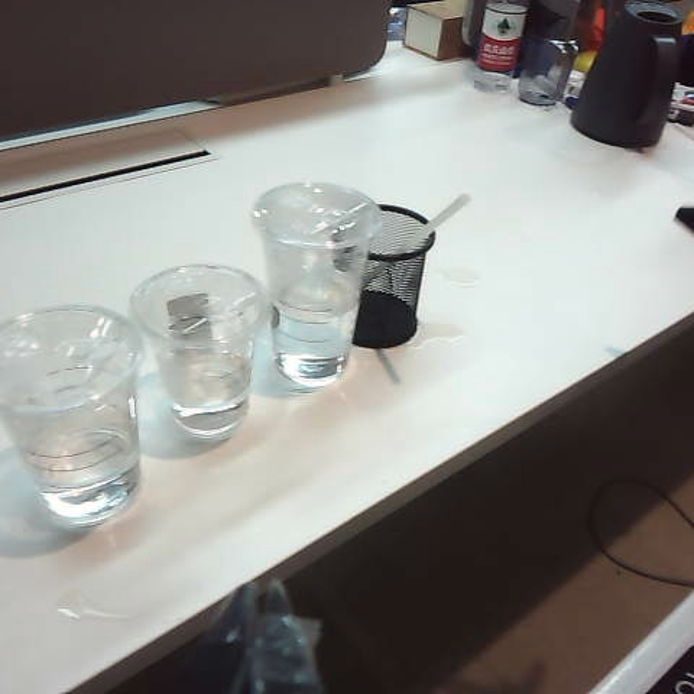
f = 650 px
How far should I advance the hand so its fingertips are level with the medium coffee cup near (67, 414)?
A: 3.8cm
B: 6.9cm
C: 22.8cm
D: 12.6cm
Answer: C: 22.8cm
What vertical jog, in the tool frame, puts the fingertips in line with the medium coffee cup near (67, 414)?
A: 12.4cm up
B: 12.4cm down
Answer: B: 12.4cm down
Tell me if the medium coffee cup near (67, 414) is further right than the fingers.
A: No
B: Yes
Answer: A: No
